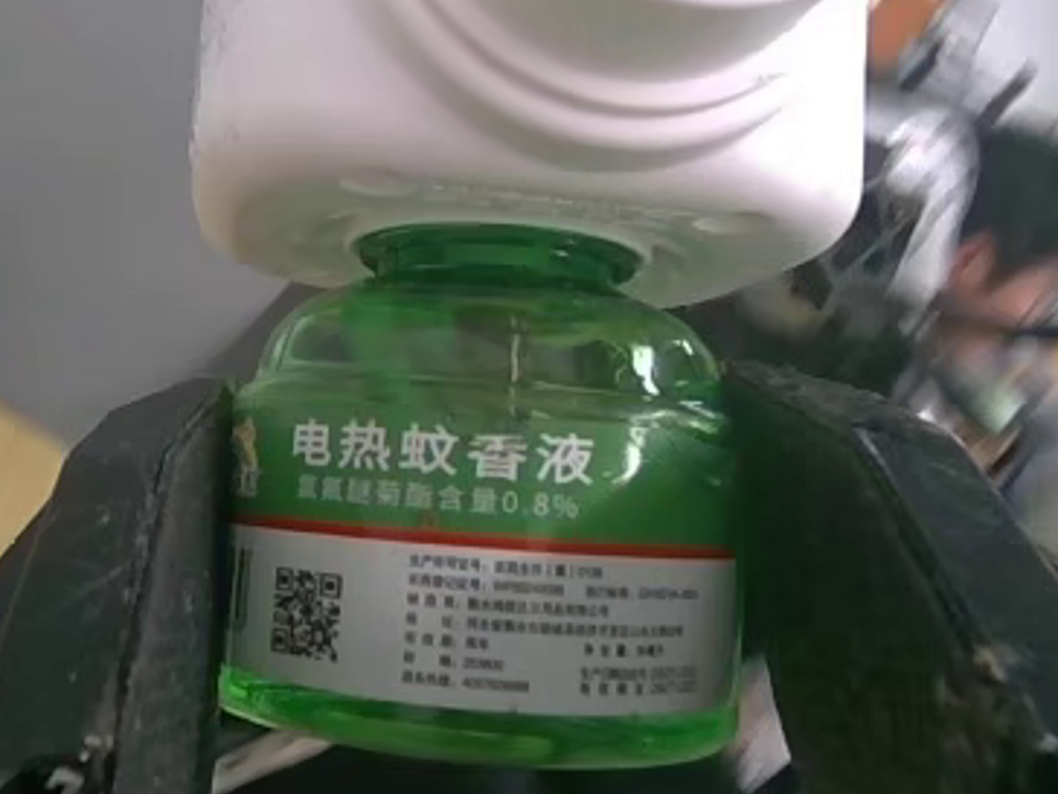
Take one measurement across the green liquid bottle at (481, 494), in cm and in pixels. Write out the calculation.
True size ≈ 3.8 cm
Endpoints: (234, 483), (730, 506)
Size in pixels = sqrt((730 - 234)^2 + (506 - 483)^2) = 497 px
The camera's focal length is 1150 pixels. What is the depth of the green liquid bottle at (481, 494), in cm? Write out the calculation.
Depth = focal length * true size / size in pixels = 1150 * 3.8 / 497 = 8.8 cm
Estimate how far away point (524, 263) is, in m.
0.09
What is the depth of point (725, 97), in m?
0.08
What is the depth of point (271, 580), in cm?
8.7
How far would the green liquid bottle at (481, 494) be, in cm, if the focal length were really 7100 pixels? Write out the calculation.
Depth = focal length * true size / size in pixels = 7100 * 3.8 / 497 = 54.3 cm
